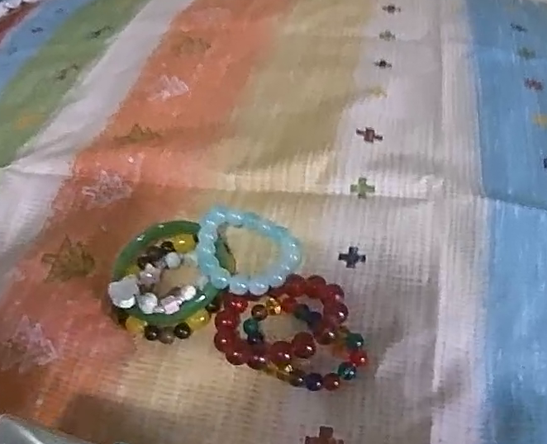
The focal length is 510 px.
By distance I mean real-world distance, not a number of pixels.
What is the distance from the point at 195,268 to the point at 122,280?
0.048m

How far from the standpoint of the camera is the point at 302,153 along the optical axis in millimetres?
369

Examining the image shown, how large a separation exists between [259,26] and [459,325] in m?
0.382

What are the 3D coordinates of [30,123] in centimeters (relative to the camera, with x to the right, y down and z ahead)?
(-24.1, -10.5, 45.8)

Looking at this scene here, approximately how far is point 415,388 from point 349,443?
1.78 inches

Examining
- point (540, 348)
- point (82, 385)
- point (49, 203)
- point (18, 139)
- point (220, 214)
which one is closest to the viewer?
point (540, 348)

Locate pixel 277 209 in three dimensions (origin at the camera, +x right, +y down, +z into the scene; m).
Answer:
(0.002, -0.009, 0.341)

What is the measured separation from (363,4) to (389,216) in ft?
1.059

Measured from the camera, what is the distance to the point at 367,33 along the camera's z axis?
1.601ft

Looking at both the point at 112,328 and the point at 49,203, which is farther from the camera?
the point at 49,203

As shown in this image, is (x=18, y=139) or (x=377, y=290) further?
(x=18, y=139)

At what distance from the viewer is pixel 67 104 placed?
0.469 meters

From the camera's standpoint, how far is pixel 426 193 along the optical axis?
329 mm

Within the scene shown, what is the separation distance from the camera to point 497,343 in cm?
25.6

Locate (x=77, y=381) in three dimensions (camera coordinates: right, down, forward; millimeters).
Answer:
(-118, 88, 274)

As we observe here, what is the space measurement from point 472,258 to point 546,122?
175 millimetres

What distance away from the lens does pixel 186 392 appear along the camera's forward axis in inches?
10.41

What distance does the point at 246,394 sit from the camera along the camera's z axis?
0.260 m

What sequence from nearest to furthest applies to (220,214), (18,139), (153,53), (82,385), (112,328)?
1. (82,385)
2. (112,328)
3. (220,214)
4. (18,139)
5. (153,53)

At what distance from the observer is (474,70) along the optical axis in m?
0.433

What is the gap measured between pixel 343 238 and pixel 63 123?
0.295m

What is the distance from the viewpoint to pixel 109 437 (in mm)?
250

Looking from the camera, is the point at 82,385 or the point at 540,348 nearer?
the point at 540,348
